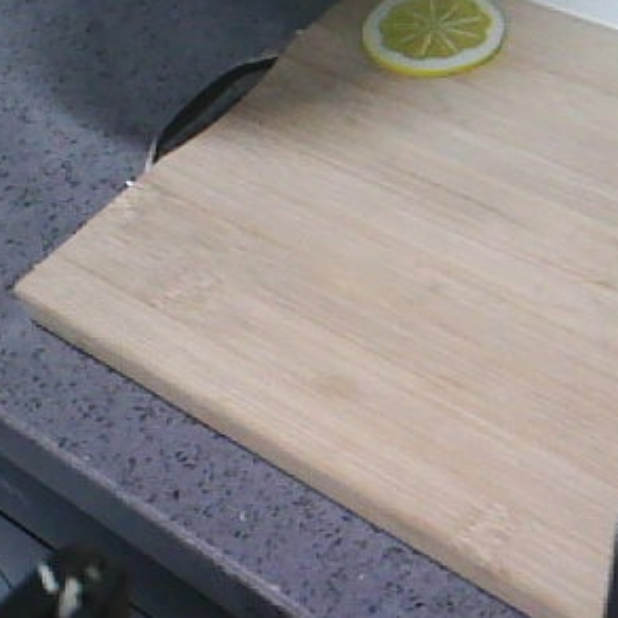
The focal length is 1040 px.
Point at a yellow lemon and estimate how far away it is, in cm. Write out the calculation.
Pixel: (433, 30)
Endpoints: (363, 31), (505, 31)
Size in the image = 505 - 363 = 142 px
Real size: about 5.9 cm
Depth = focal length * real size / size in the image = 1040 * 5.9 / 142 = 43.2 cm
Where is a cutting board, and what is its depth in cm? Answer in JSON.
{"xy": [553, 277], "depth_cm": 35.1}
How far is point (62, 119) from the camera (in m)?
0.44
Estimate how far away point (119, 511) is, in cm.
33.5
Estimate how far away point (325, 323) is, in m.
0.34
